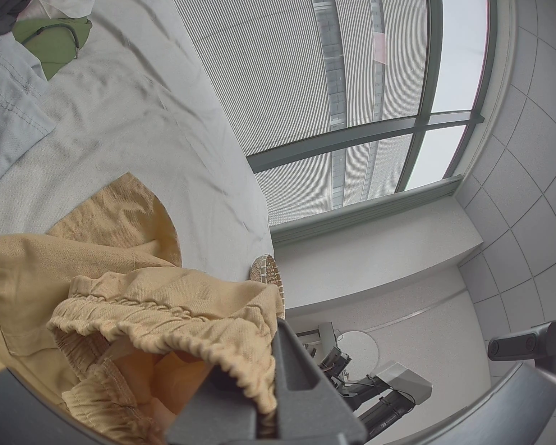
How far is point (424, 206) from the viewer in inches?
83.61

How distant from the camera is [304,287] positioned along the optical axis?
1.985m

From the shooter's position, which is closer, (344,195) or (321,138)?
(321,138)

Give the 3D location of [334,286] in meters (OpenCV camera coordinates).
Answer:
(0.617, 0.685, 1.933)

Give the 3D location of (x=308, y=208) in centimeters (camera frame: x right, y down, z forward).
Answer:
(32.9, -15.0, 199.2)

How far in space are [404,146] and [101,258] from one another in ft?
7.126

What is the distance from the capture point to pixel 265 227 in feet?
4.326

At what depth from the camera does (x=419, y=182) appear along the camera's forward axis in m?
2.030

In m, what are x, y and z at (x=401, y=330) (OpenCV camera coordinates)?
(1.699, 1.437, 2.068)

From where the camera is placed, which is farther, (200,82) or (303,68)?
(303,68)

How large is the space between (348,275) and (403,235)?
2.781 feet

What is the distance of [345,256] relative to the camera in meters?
2.059

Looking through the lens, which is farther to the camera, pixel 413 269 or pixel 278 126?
pixel 413 269

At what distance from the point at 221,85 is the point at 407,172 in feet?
6.680

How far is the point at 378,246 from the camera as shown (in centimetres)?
202.9

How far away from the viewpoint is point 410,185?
6.729ft

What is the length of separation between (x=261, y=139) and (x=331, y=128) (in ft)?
1.871

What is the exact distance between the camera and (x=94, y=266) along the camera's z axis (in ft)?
0.405

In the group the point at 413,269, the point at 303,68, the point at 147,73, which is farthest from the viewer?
the point at 413,269

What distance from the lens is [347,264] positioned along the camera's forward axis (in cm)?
201.2

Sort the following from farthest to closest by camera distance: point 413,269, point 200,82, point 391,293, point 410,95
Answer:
point 391,293 → point 413,269 → point 410,95 → point 200,82

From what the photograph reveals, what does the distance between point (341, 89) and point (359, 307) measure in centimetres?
251.1

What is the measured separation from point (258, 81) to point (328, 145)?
69.8 cm
